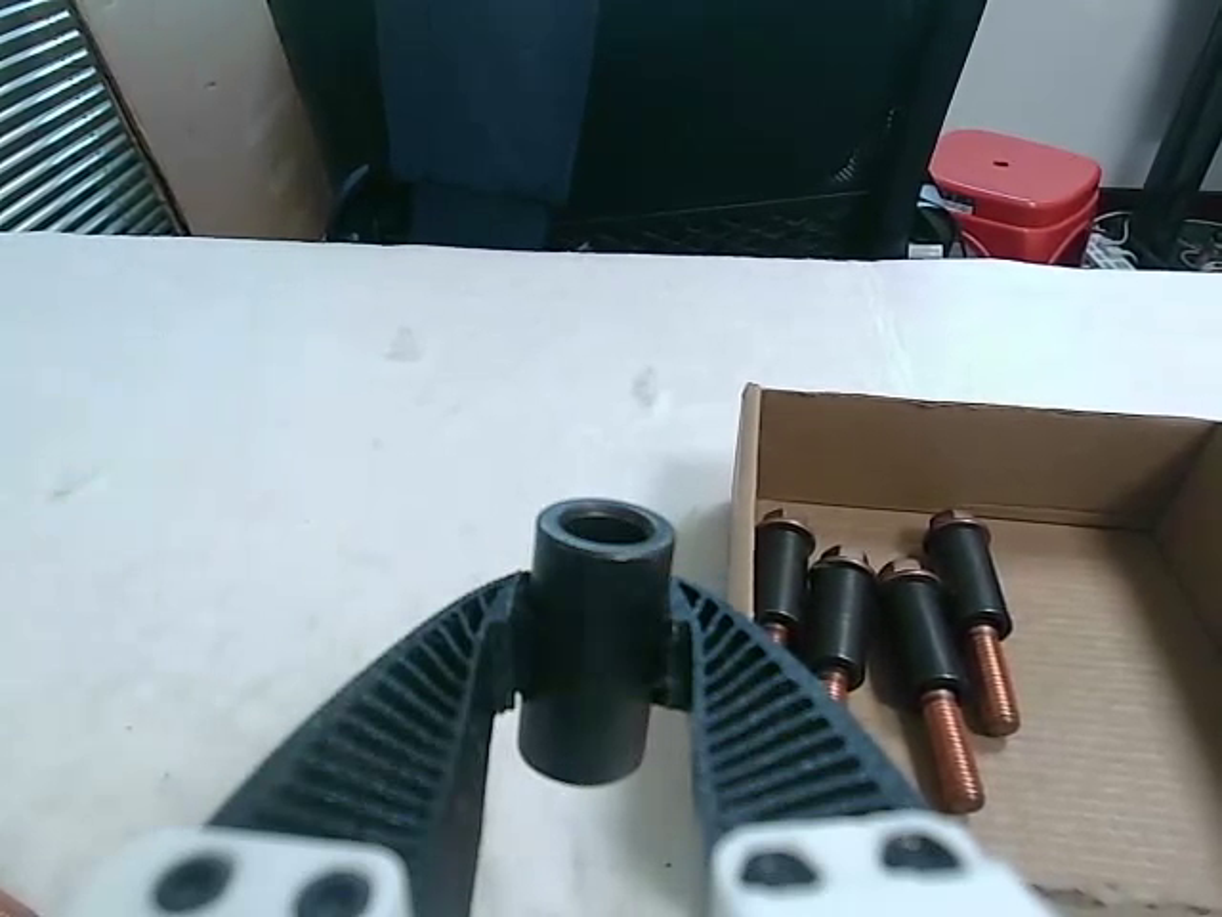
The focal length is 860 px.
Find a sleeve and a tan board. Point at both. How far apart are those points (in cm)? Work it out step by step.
Sleeve: at (598, 671), depth ≈ 12.6 cm
Tan board: at (201, 117), depth ≈ 121.9 cm
Difference in the image plane ≈ 78.8 cm
Depth difference = 121.9 - 12.6 = 109.3 cm
Straight-line distance = sqrt(difference in the image plane^2 + depth difference^2) = sqrt(78.8^2 + 109.3^2) = 134.7 cm
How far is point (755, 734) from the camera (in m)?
0.097
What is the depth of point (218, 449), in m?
0.333
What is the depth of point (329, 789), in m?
0.087
